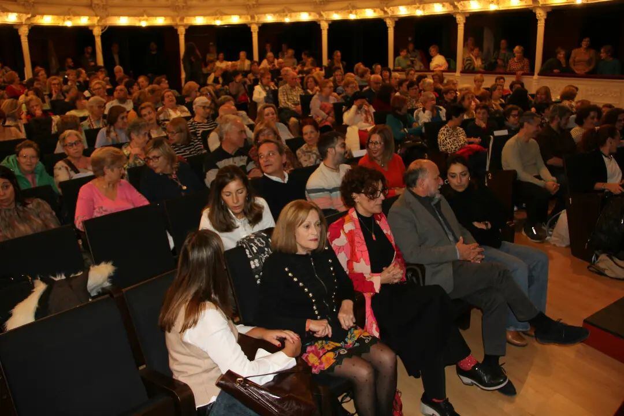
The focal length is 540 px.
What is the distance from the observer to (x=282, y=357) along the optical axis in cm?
223

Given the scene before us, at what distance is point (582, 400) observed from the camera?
117 inches

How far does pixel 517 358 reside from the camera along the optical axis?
337 cm

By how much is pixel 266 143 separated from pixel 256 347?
1.97 meters

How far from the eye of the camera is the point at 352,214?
3.12m

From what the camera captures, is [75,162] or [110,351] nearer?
[110,351]

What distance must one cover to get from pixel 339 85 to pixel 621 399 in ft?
27.4

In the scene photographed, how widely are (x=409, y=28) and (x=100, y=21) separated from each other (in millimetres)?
8912

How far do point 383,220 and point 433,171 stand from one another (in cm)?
46

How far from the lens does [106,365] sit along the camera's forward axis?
2.21m

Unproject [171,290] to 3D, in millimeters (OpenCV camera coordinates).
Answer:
(-565, 333, 2186)

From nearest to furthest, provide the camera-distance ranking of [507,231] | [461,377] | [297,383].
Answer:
[297,383]
[461,377]
[507,231]

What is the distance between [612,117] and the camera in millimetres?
5816

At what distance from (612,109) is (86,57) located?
13.1m

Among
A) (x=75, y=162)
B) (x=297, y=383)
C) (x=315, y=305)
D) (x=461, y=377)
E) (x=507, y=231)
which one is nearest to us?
(x=297, y=383)

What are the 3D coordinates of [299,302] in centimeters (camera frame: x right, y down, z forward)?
(-6, 45, 261)

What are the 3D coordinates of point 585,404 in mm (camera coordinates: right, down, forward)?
(1469, 1057, 2924)

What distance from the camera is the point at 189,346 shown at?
2.14m

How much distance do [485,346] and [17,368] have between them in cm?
238

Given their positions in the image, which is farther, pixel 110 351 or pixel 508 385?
pixel 508 385

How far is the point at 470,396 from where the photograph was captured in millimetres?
3027

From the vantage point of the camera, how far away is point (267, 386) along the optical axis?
82.1 inches

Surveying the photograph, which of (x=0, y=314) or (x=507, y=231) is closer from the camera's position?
(x=0, y=314)
